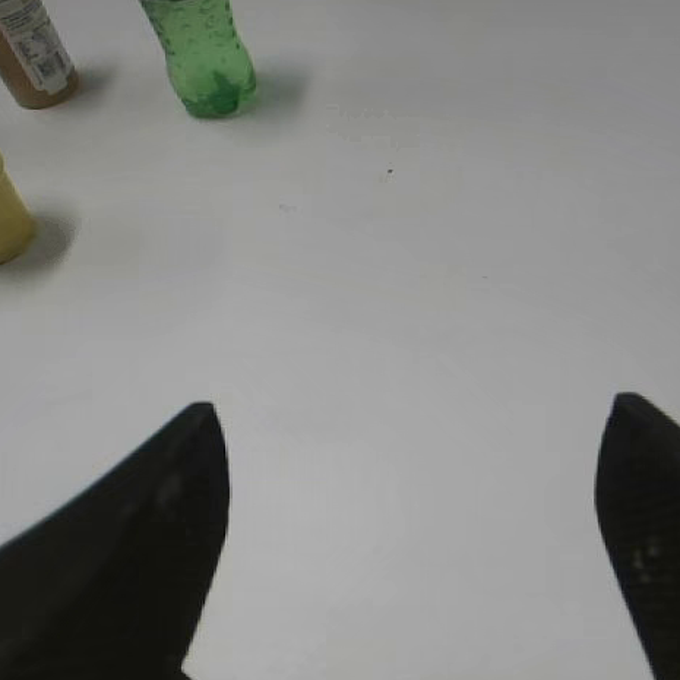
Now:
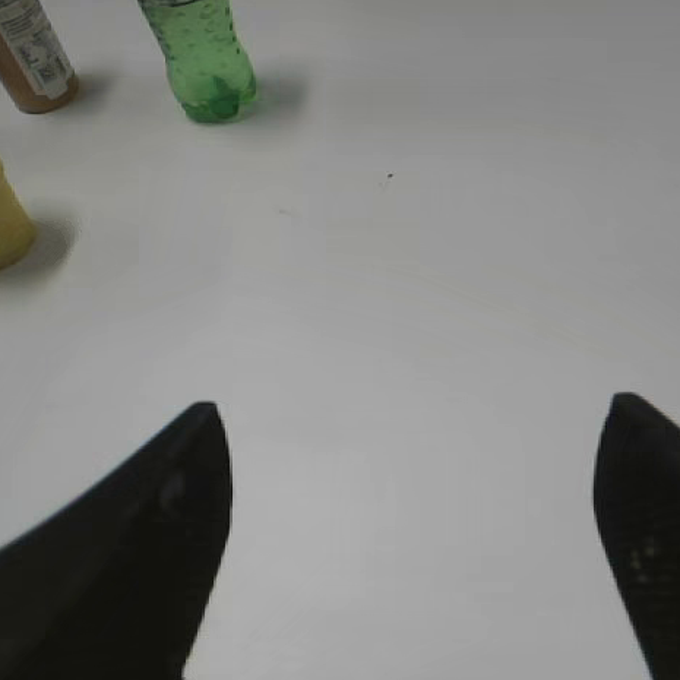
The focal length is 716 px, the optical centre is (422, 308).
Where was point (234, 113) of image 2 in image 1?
[234, 108]
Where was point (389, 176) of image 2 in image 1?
[389, 171]
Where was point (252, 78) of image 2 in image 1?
[251, 73]
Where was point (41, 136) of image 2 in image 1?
[41, 132]
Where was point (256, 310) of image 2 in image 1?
[256, 306]
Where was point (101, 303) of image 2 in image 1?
[101, 298]
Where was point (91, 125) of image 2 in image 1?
[91, 120]
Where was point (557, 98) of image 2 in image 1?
[558, 94]
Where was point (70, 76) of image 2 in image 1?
[70, 72]
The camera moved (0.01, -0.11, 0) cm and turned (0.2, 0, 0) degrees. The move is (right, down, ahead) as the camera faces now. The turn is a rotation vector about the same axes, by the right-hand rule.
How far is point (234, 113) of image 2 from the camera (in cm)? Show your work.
Same point in image 1: (234, 108)
Lens distortion: small
Corrected for the turn = (234, 108) rotated by (-0.2, 0, 0) degrees = (234, 111)
Shift in y = 111 − 113 = -2 px, too small to triangulate
Estimated depth ≈ 52.9 cm
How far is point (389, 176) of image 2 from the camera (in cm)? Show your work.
Same point in image 1: (389, 171)
Lens distortion: small
Corrected for the turn = (389, 171) rotated by (-0.2, 0, 0) degrees = (389, 174)
Shift in y = 174 − 176 = -2 px, too small to triangulate
Estimated depth ≈ 48.2 cm
